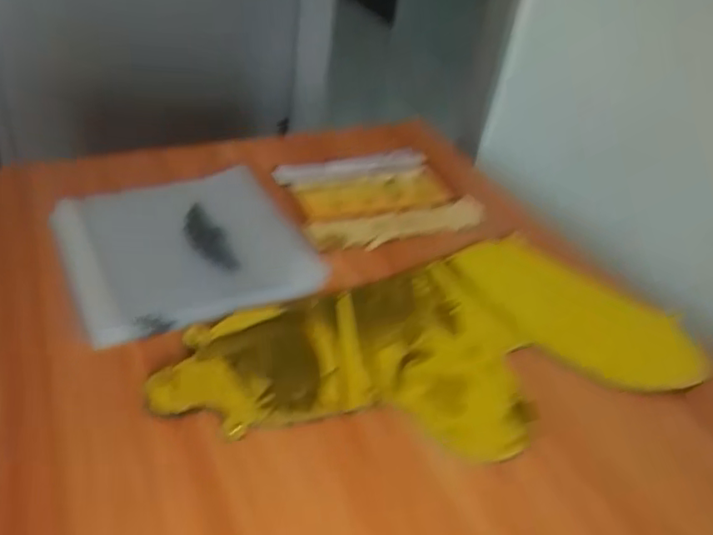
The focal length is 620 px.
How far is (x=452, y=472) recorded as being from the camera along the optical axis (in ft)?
1.31

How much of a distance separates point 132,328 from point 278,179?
29.7cm

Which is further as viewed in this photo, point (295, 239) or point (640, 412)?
point (295, 239)

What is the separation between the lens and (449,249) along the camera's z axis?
2.095 ft

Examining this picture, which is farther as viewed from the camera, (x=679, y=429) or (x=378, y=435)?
(x=679, y=429)

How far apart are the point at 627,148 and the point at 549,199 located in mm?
102

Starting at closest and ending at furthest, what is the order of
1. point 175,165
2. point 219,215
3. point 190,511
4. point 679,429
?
1. point 190,511
2. point 679,429
3. point 219,215
4. point 175,165

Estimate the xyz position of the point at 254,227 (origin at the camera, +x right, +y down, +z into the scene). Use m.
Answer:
(-0.101, -0.040, 0.606)

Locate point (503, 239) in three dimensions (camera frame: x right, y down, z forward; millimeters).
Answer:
(148, -28, 637)

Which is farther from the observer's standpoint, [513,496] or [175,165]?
[175,165]

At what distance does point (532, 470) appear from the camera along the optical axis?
1.358 feet

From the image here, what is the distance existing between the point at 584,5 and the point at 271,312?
1.909 feet

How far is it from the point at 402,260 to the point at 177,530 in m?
0.34

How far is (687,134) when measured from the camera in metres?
0.75

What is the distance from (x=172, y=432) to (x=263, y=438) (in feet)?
0.21

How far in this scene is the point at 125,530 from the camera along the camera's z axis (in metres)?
0.39

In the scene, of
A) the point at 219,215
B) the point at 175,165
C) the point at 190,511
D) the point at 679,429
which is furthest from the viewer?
the point at 175,165

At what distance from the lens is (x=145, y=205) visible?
23.83 inches

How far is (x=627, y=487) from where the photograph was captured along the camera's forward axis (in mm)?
418

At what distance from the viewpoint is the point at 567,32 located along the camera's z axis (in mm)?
842

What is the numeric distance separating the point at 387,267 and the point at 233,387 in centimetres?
24.2

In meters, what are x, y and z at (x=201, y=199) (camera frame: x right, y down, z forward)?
(-0.157, -0.069, 0.618)

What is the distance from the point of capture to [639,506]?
0.41 m
